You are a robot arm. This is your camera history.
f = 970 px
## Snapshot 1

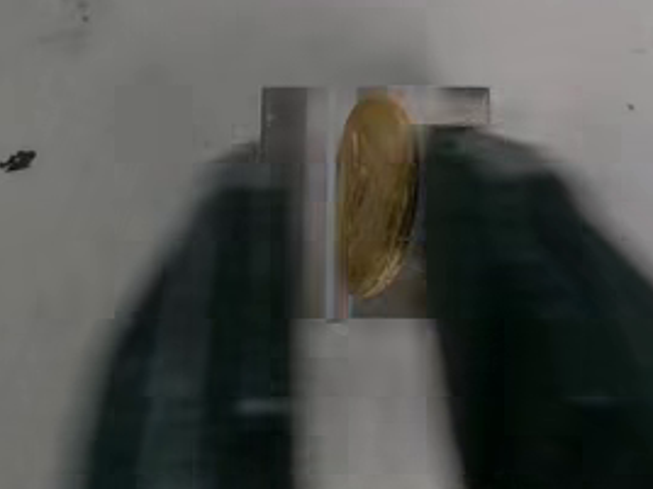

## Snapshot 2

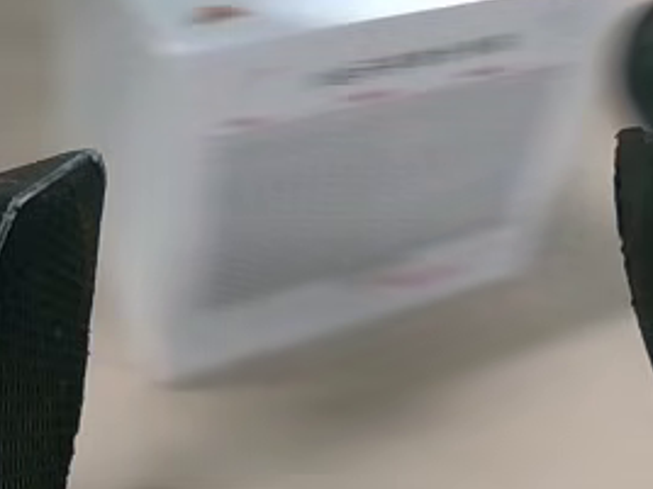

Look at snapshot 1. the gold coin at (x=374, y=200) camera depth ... 10.2 centimeters.
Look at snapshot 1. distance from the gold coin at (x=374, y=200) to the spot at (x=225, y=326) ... 3.4 centimeters.
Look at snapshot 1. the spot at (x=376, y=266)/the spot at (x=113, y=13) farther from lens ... The spot at (x=113, y=13).
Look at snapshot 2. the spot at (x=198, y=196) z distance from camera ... 29.1 centimeters.
